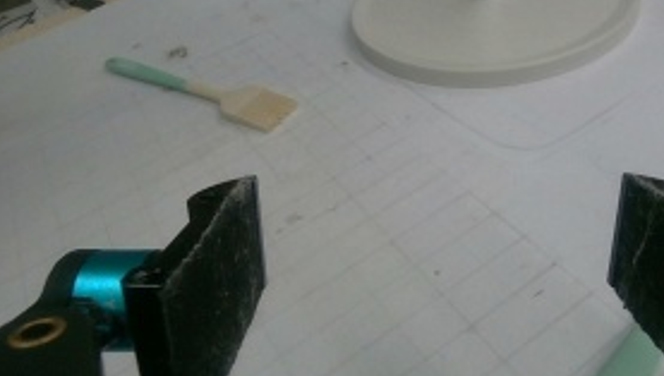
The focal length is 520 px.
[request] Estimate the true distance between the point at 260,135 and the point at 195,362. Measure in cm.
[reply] 26.6
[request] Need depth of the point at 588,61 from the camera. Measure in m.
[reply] 0.307
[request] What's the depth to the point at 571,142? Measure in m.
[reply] 0.265
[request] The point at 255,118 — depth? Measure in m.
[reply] 0.343
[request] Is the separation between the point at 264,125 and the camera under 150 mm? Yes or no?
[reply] no
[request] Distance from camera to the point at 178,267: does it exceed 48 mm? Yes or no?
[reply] yes
